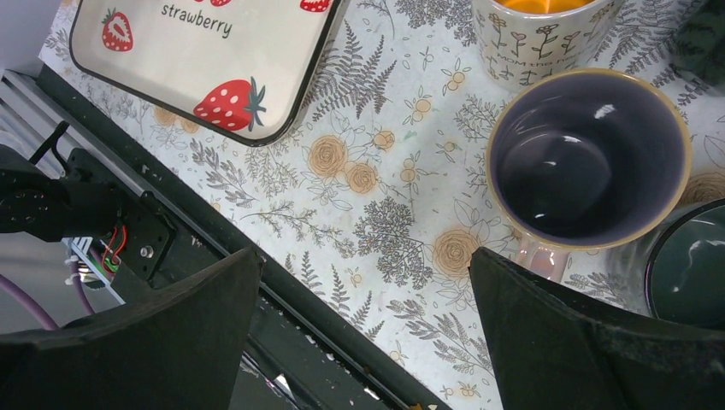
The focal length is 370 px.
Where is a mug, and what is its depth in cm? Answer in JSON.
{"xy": [590, 149], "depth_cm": 26.5}
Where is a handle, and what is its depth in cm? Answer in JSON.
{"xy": [542, 258], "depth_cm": 19.3}
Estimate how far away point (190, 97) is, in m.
0.40
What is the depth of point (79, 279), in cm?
45.5
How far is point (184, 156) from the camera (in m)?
0.41
